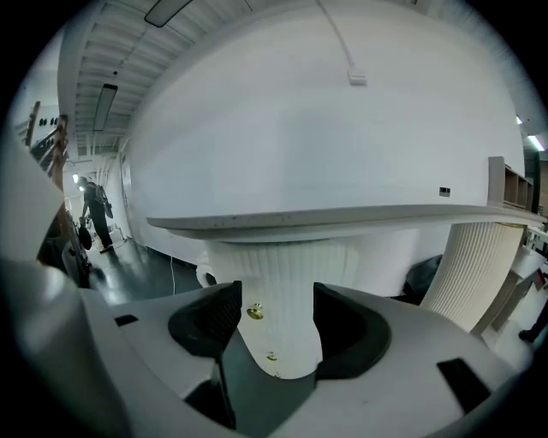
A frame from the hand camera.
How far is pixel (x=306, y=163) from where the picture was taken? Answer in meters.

~0.597 meters

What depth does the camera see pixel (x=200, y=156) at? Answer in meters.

~0.815 meters

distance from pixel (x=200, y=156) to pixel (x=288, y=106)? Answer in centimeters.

~68.0 centimeters

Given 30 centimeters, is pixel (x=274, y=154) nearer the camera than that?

no

